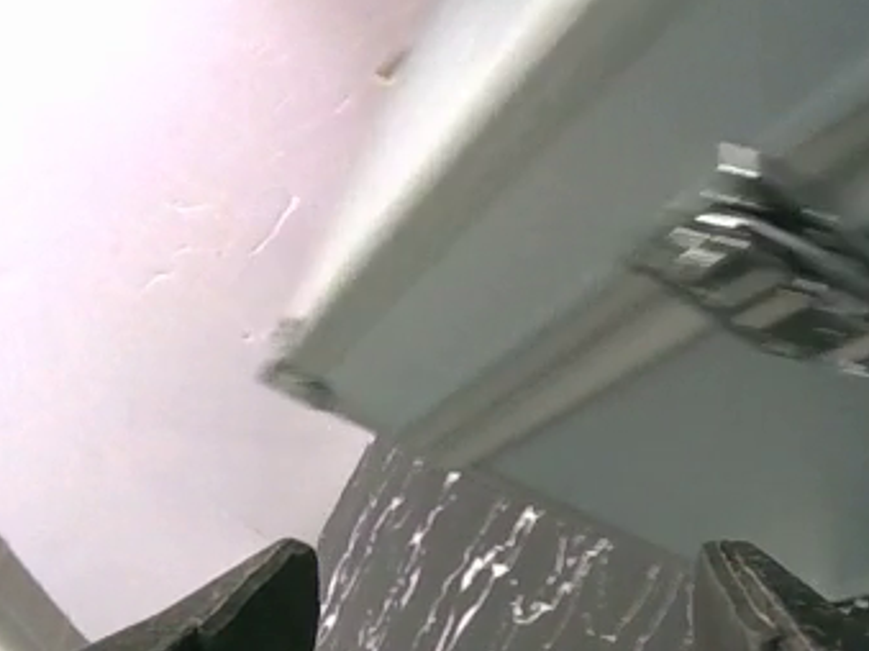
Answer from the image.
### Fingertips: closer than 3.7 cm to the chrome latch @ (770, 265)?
no

